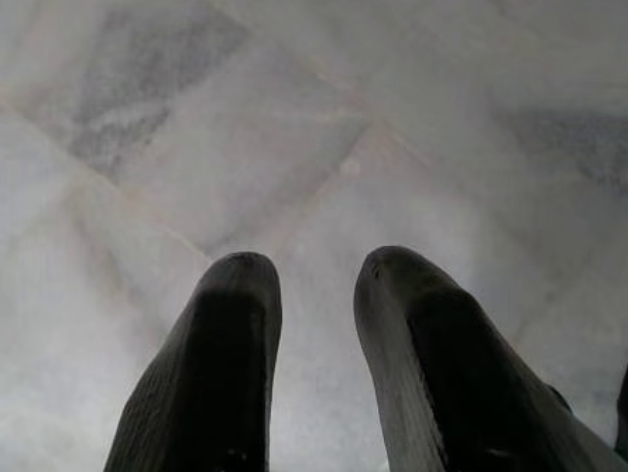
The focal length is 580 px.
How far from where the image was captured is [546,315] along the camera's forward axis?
0.656m

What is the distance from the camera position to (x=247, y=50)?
68.6 cm

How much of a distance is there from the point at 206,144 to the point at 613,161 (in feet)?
1.512

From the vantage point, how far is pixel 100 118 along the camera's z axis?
2.302 ft

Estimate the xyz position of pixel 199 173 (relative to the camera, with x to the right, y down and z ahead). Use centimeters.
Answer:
(-13.9, -7.6, 69.0)

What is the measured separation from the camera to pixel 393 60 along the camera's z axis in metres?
0.672

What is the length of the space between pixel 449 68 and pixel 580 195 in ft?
0.666

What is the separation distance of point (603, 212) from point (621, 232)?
2.9 cm

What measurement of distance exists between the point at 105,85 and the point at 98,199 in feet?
0.471

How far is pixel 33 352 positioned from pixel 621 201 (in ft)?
2.361

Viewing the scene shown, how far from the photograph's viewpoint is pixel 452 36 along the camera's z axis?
2.195 ft

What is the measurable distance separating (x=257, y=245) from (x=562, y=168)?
0.354m

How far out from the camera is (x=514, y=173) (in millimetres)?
661

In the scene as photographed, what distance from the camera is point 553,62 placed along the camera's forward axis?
0.663 m

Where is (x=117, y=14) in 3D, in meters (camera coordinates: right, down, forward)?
(-0.247, -0.278, 0.705)

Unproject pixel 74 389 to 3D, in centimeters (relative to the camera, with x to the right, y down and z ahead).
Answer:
(-30.2, 19.3, 70.5)

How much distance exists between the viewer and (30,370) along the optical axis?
0.710m

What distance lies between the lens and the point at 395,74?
26.45 inches
